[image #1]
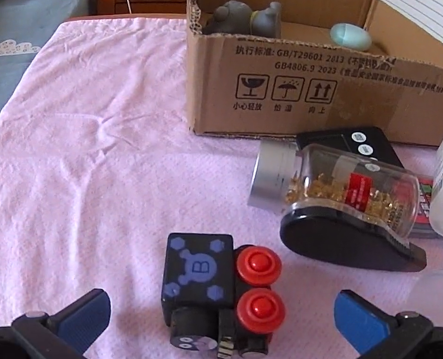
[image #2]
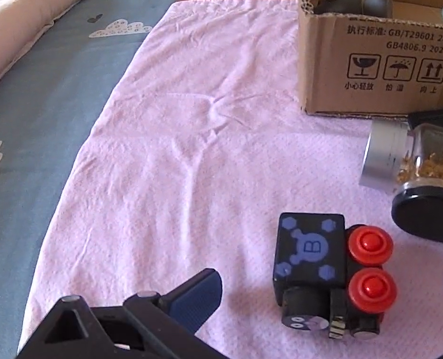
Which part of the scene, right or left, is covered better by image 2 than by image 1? Left.
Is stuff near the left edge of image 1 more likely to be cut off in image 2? No.
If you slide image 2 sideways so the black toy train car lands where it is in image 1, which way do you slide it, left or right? Left.
